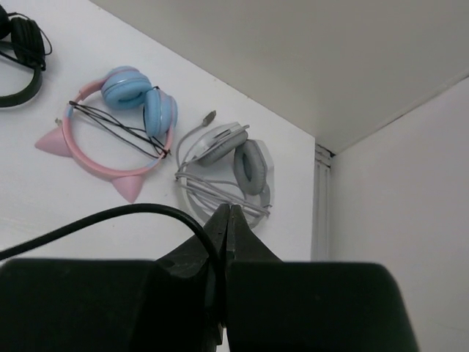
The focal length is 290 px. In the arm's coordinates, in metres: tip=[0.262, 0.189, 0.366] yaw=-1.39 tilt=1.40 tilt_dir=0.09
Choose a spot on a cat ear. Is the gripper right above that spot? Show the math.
Cat ear: at (53, 143)
Going straight down, the gripper lands at: (120, 288)
Error right in the image: about -0.144 m
Error up in the image: about 0.198 m
Image right, in the arm's axes = (cos(yaw), sin(yaw)) = (cos(-1.39), sin(-1.39)) = (0.180, -0.984)
Image up, in the arm's axes = (-sin(yaw), cos(yaw)) = (0.984, 0.180)
Move = error right * image right + error up * image up = -0.144 * (0.180, -0.984) + 0.198 * (0.984, 0.180) = (0.169, 0.177) m
New position = tip + move = (0.262, 0.189) + (0.169, 0.177) = (0.431, 0.366) m
Distance to move = sqrt(0.169^2 + 0.177^2) = 0.245 m
Lined up (within 0.02 m)? 0.245 >= 0.02, so no
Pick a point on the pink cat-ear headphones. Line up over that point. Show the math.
Pink cat-ear headphones: at (126, 89)
Going straight down, the gripper lands at: (120, 288)
Error right in the image: about -0.063 m (measured in the arm's xy plane; from this camera angle, the point appears right of the landing spot)
Error up in the image: about 0.306 m
Image right, in the arm's axes = (cos(yaw), sin(yaw)) = (cos(-1.39), sin(-1.39)) = (0.180, -0.984)
Image up, in the arm's axes = (-sin(yaw), cos(yaw)) = (0.984, 0.180)
Move = error right * image right + error up * image up = -0.063 * (0.180, -0.984) + 0.306 * (0.984, 0.180) = (0.290, 0.117) m
New position = tip + move = (0.262, 0.189) + (0.290, 0.117) = (0.552, 0.306) m
Distance to move = sqrt(0.290^2 + 0.117^2) = 0.313 m
Lined up to begin with (within 0.02 m)? 0.313 >= 0.02, so no
